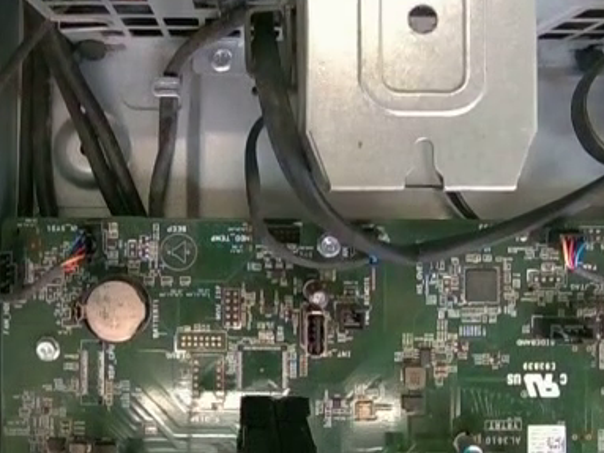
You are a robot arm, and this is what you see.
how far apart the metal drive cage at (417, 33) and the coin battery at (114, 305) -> Around 129 mm.
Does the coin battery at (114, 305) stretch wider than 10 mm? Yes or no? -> Yes.
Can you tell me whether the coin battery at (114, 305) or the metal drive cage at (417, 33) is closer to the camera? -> The metal drive cage.
